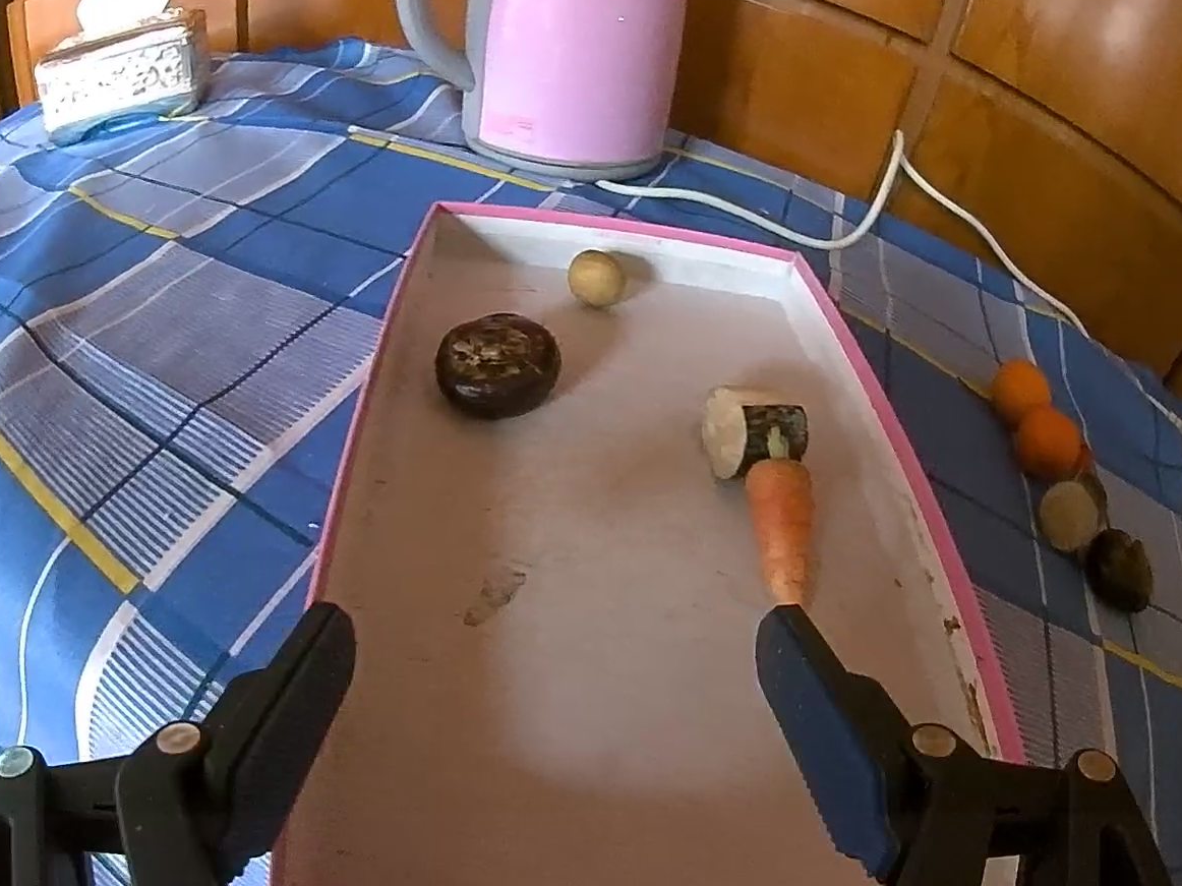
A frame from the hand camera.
What should the robot do to move the tissue box at (121, 62) to where the small tan ball at (595, 276) is? Give the distances along the camera's left/right, up/down and forward/back.
right 42.0 cm, down 27.8 cm and back 12.9 cm
Work out the camera-relative left/right, up/down and forward/back move that takes the carrot at (784, 526) to the spot where the pink-rimmed tray at (374, 384) is.
left 12.9 cm, up 4.5 cm and forward 1.3 cm
Relative to the pink kettle, tell me if the tissue box at (121, 62) is right or left in the image.
left
If the robot picked up the pink kettle, which way would it have to carry it in the image to reach the small tan ball, down or up?
down
Would carrying the dark round fruit at (499, 365) to the tissue box at (121, 62) move it farther from the camera or closer to the camera?
farther
Hey, can you tell me if the dark round fruit at (499, 365) is narrower than 8.1 cm?
yes
Could you work out how the pink kettle at (574, 1) must move to reach the dark round fruit at (499, 365), in terms of the camera's left/right, up/down and forward/back?
left 3.1 cm, down 23.4 cm and back 9.2 cm
